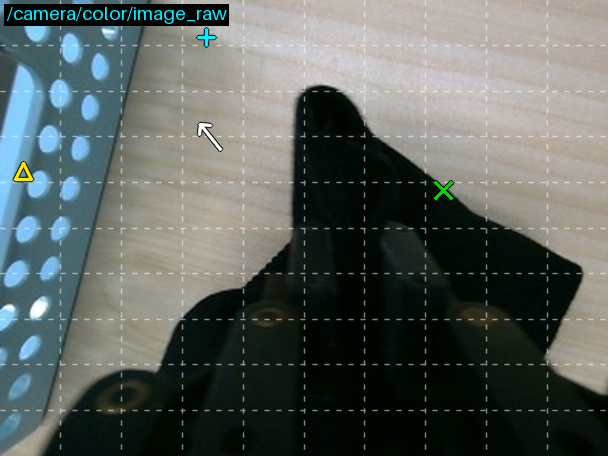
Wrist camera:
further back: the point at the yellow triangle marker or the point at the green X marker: the point at the green X marker
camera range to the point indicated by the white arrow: 16.9cm
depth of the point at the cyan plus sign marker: 16.8cm
